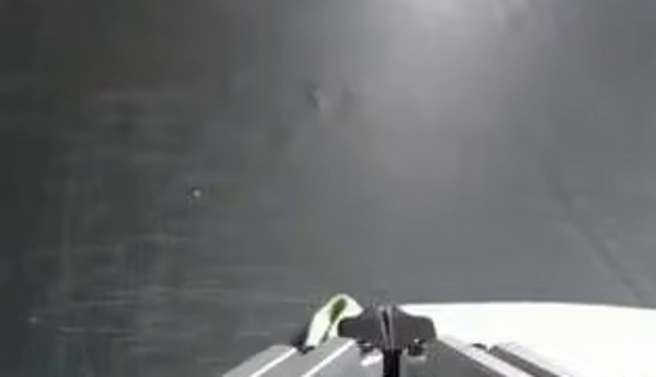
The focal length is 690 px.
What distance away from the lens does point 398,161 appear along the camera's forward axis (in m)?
0.31

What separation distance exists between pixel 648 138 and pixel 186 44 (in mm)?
253

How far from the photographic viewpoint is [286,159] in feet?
0.97

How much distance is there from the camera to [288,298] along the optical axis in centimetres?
24.2

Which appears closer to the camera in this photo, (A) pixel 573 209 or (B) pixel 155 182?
(B) pixel 155 182

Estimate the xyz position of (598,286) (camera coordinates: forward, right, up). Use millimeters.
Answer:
(278, 111, -40)

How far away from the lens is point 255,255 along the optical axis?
25.3 cm

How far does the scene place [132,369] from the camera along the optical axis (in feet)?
0.69

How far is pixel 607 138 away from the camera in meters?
0.36

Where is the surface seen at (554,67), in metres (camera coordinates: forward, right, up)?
(0.402, 0.136, 0.072)

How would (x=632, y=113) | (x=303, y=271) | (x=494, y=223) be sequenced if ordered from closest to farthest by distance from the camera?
(x=303, y=271), (x=494, y=223), (x=632, y=113)

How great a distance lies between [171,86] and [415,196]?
0.399ft

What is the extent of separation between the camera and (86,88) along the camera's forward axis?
30.2 cm

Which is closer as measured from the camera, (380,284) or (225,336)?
(225,336)

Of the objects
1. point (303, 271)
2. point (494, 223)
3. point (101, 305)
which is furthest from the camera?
point (494, 223)

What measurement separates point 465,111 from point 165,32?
0.517 ft

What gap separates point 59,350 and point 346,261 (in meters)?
0.10

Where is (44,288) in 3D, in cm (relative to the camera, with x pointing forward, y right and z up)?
(22.6, -9.1, -3.2)

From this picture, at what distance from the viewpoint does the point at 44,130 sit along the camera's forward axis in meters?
0.28

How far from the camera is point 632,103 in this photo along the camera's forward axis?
0.39 metres

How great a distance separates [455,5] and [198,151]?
0.733 ft

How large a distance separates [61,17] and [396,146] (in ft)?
0.58
